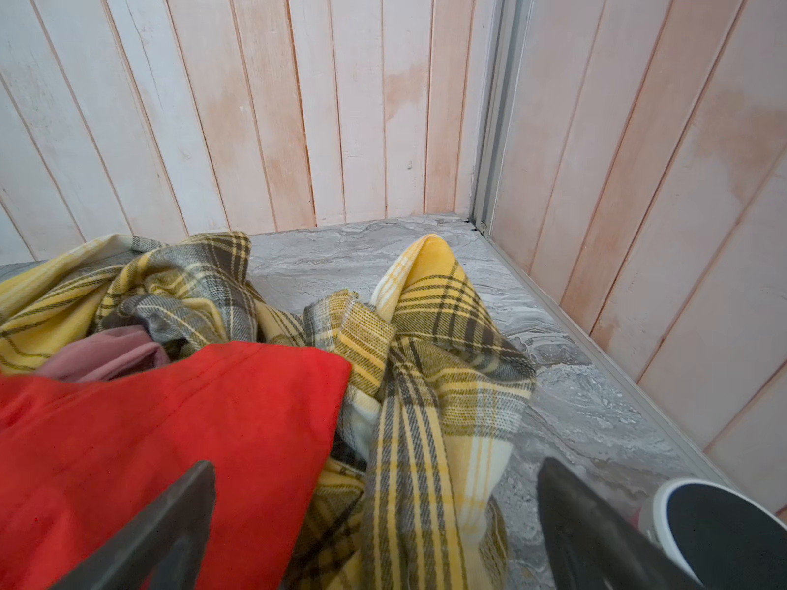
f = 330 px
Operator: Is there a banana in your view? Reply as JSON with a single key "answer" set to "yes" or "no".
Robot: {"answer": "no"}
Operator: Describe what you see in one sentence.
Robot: A yellow, grey and white plaid cloth lies crumpled with red and dusty pink fabric on a grey marbled surface, beside a round white-rimmed object with a dark top, with pale wood-plank walls behind and two blurry dark gripper fingers in front.
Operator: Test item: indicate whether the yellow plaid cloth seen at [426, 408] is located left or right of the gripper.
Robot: right
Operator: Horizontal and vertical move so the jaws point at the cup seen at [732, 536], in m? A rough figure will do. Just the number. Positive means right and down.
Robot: [0.16, 0.07]
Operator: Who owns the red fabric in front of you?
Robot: I can't tell from the photo who owns the red fabric.
